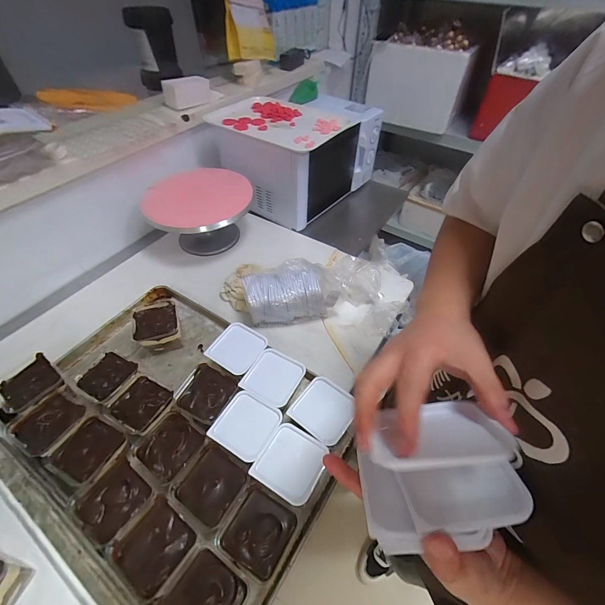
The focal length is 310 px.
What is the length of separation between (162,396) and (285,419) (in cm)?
22.4

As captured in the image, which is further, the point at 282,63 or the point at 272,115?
the point at 282,63

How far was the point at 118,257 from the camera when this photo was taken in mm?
930

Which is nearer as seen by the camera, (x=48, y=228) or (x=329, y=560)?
(x=48, y=228)

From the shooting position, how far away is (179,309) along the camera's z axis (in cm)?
77.1

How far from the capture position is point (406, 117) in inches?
58.27

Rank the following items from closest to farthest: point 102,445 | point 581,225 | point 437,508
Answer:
point 581,225 → point 437,508 → point 102,445

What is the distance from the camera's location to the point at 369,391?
9.86 inches

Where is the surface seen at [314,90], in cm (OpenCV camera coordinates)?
(4.3, -74.6, 109.3)

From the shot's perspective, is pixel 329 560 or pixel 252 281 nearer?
pixel 252 281

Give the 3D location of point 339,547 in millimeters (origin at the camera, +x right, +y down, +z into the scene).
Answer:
(138, 912, 1159)

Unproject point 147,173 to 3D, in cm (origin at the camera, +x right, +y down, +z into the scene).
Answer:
(-44.3, -36.7, 88.7)

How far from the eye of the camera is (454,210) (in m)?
0.400

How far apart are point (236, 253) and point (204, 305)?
19.9 centimetres

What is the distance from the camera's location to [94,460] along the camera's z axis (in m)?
0.496

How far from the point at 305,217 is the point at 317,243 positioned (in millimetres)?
130

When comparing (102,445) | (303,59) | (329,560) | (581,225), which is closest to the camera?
(581,225)

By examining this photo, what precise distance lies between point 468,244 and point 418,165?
6.243 feet

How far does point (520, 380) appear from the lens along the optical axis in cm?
25.8

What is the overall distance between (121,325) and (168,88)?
2.153 ft

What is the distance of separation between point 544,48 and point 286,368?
1.670 meters

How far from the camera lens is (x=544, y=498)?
229 mm

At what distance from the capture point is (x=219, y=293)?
2.644ft
